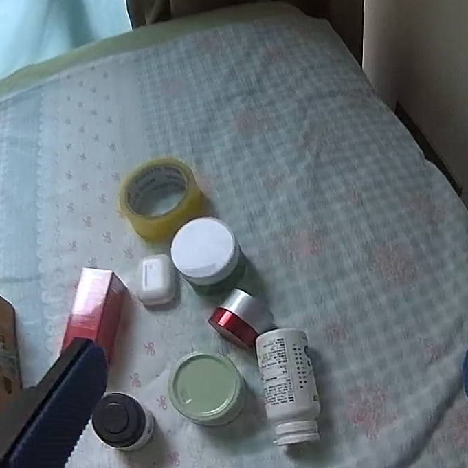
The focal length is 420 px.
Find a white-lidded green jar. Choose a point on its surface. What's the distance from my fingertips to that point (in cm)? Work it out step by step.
Where the fingertips would meet: at (286, 339), depth ≈ 12.9 cm
White-lidded green jar: at (207, 258), depth ≈ 41.8 cm
Ahead = object depth − fingertip depth = 41.8 − 12.9 = 28.9 cm
Right of the fingertips ≈ -7.6 cm
Down from the fingertips ≈ -0.1 cm
Distance = √(ahead² + right² + down²) = √(28.9² + (-7.6)² + (-0.1)²) = 29.9 cm
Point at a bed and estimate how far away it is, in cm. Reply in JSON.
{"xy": [351, 201], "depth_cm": 50.1}
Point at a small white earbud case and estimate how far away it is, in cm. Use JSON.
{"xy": [155, 279], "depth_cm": 44.8}
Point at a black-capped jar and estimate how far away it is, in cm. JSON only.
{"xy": [120, 422], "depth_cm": 34.0}
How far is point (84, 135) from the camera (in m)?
0.592
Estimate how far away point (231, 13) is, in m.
0.755
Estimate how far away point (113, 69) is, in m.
0.669
